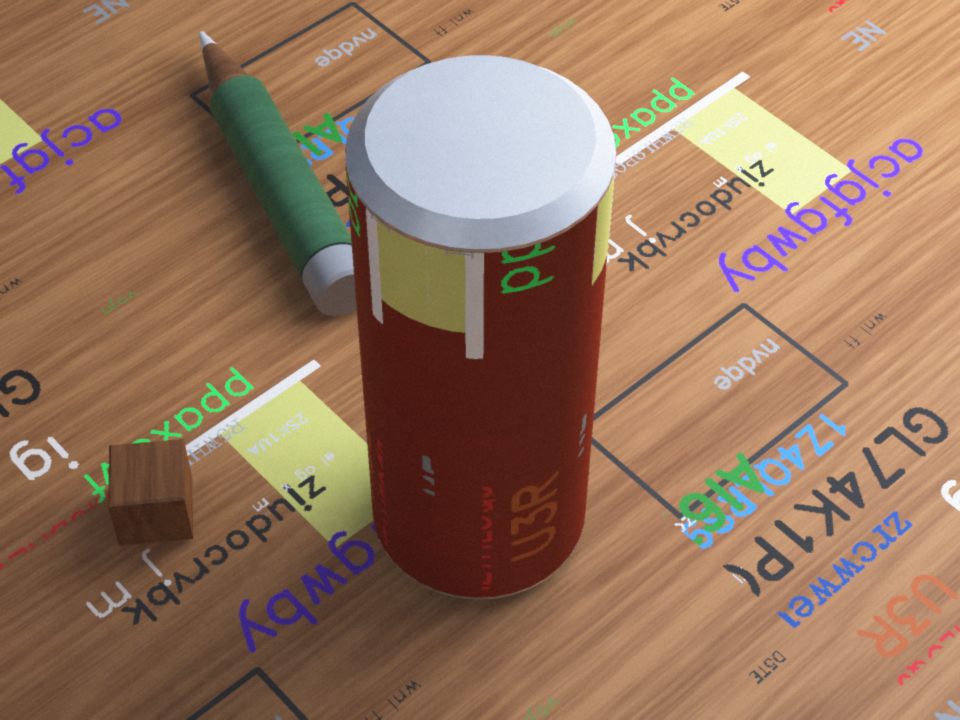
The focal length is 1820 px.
the marker at <282, 181>/the cube at <150, 492> farther from lens = marker
estimated depth of the can at <479, 315> (inches) = 14.0
the point at <700, 354> z distance from camera (inches) = 19.4
the point at <612, 465> depth from viewpoint (inches) = 18.5
the point at <513, 430>/the point at <599, 386> farther from lens = point at <599, 386>
viewer distance to the point at <619, 138> (inches) = 21.4
